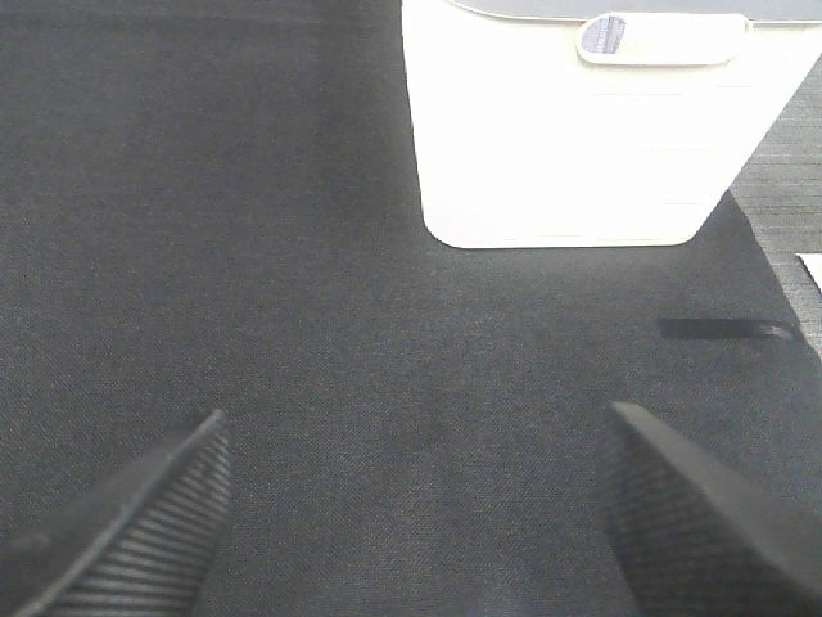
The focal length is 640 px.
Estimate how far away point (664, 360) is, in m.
0.417
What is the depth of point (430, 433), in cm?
37.5
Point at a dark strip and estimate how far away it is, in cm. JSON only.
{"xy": [719, 328], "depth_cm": 43.6}
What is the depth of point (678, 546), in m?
0.087
